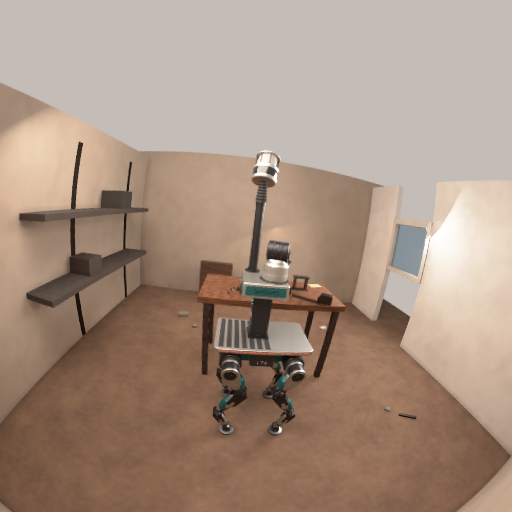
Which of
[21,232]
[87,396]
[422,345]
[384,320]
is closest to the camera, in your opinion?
[21,232]

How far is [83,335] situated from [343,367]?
2.847 m

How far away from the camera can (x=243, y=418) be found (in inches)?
53.35

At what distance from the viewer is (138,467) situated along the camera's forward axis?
0.765 m

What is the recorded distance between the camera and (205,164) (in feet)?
10.830

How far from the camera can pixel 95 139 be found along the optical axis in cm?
168.8

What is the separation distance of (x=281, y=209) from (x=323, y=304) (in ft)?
7.073

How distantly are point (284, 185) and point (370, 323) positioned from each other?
2.615 metres

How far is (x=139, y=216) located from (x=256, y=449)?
3.452 m

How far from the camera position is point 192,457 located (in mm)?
951

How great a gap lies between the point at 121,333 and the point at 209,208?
2.245m

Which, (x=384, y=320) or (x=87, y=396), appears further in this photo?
(x=384, y=320)

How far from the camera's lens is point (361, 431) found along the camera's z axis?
1.211 metres

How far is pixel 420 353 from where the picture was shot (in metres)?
2.053

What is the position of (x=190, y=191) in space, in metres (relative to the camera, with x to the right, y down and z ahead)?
(-1.041, -1.025, 3.371)

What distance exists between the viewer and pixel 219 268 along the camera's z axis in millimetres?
3402

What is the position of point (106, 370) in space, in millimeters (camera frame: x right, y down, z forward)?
(-1324, 1014, 1502)

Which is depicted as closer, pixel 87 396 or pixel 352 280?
pixel 87 396

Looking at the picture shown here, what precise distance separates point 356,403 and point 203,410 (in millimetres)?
1283

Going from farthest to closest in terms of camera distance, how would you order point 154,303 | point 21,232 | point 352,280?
point 352,280 → point 154,303 → point 21,232

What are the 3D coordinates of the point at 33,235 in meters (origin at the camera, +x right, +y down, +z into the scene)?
(-1.711, -0.158, 1.117)

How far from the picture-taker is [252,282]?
1.122m

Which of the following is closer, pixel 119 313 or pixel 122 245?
pixel 119 313
